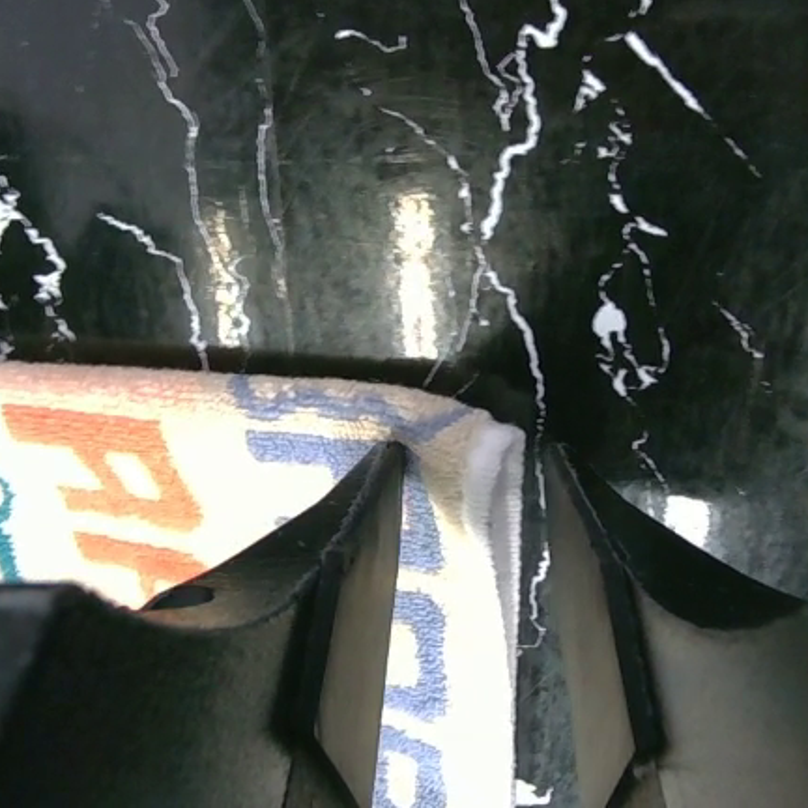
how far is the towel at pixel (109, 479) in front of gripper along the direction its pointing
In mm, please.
11
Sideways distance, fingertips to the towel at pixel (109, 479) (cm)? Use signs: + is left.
8.8
